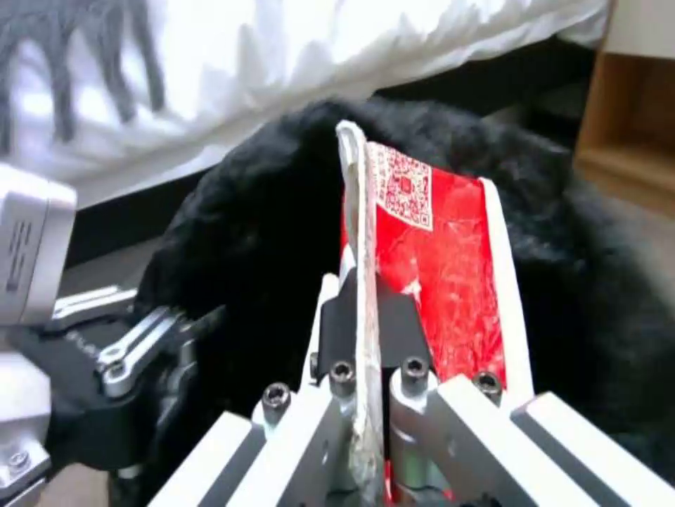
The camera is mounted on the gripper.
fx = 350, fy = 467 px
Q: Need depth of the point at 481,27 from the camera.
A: The point at 481,27 sits about 67 centimeters away.
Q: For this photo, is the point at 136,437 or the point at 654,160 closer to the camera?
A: The closer one is the point at 136,437.
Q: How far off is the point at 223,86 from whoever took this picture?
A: Depth: 46 centimeters.
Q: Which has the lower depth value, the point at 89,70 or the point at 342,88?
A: The point at 89,70 sits closer.
